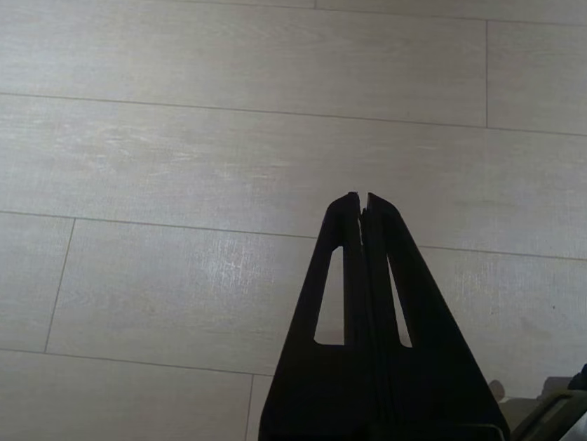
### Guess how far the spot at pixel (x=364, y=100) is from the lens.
72.0 cm.

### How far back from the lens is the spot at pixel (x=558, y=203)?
65.4 cm.

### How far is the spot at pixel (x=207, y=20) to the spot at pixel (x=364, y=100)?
29.9 cm.

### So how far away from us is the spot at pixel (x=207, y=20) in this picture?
77.8 cm.

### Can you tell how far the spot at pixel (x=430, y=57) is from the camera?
73.0 cm.

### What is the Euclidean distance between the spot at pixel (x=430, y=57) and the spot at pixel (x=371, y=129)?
15.9 cm.

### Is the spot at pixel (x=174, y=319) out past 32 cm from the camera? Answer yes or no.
Yes.

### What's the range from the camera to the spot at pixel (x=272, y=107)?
73.0 cm.

